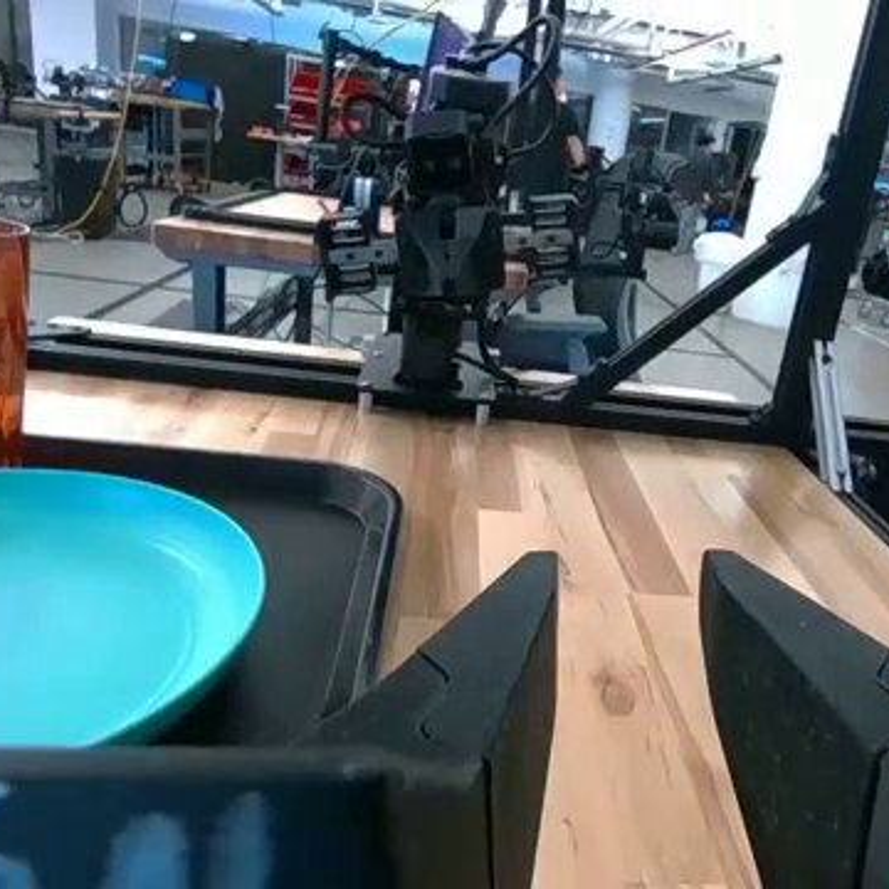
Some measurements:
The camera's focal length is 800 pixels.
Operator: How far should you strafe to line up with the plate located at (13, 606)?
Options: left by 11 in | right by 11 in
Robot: left by 11 in
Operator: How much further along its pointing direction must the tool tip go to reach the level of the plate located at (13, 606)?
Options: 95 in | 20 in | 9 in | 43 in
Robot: 9 in
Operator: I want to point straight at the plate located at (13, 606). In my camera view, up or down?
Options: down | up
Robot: down
